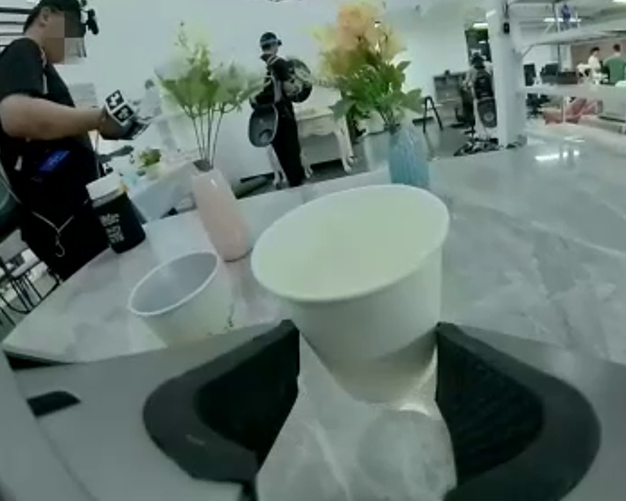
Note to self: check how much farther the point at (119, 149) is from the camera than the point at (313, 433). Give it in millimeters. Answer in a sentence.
The point at (119, 149) is 3194 millimetres farther back.
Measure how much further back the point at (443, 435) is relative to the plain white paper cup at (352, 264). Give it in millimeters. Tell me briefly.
About 58 millimetres.
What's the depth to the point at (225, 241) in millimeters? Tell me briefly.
Maybe 379 millimetres.
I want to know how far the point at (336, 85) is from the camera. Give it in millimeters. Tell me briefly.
Roughly 313 millimetres.
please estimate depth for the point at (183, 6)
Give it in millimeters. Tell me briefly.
About 2635 millimetres from the camera.
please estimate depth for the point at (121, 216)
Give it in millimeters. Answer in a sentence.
I'd estimate 531 millimetres.
